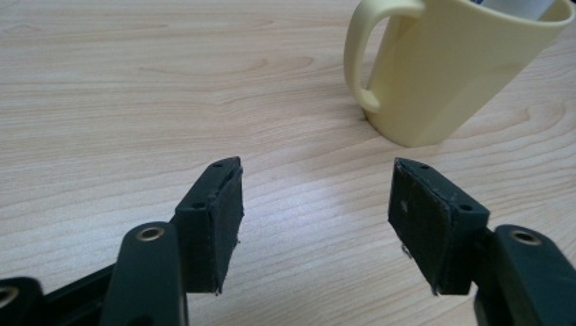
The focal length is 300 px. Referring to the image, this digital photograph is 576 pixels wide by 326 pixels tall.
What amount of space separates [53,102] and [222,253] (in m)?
0.18

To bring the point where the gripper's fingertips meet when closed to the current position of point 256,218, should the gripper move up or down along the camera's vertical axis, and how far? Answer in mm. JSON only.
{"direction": "down", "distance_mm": 23}

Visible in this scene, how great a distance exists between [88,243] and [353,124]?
18.0cm

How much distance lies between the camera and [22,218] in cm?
14.3

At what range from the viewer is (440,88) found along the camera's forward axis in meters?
0.17

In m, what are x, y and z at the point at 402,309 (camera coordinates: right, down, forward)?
(0.058, 0.074, 0.150)

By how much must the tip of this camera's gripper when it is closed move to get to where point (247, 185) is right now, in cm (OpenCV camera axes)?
(-3.4, 0.6, 6.3)

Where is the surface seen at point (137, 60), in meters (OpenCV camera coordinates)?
(-0.115, -0.079, 0.224)

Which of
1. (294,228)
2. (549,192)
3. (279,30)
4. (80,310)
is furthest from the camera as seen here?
(279,30)

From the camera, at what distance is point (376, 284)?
0.507 feet

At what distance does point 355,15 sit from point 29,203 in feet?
0.64

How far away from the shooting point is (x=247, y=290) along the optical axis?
5.61 inches

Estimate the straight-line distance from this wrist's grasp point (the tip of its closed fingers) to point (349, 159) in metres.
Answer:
0.09

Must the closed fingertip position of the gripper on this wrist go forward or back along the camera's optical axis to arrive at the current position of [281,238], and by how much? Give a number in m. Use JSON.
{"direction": "forward", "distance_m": 0.047}

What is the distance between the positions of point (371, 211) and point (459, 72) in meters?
0.09

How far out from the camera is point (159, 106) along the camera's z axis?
0.659 ft

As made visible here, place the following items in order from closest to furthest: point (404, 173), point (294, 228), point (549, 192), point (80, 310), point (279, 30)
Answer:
point (80, 310) → point (404, 173) → point (294, 228) → point (549, 192) → point (279, 30)

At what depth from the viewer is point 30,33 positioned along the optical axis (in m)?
0.22

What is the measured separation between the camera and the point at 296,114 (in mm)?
218

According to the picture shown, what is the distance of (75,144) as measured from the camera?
172 millimetres

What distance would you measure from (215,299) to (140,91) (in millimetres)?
150

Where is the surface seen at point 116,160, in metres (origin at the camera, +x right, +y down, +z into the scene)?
(-0.100, -0.001, 0.171)

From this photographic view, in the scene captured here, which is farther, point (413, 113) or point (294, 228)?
point (413, 113)

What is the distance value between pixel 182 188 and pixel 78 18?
190 mm

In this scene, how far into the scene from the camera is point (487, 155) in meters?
0.23

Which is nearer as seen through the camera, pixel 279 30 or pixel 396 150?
pixel 396 150

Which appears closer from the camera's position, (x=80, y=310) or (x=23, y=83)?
(x=80, y=310)
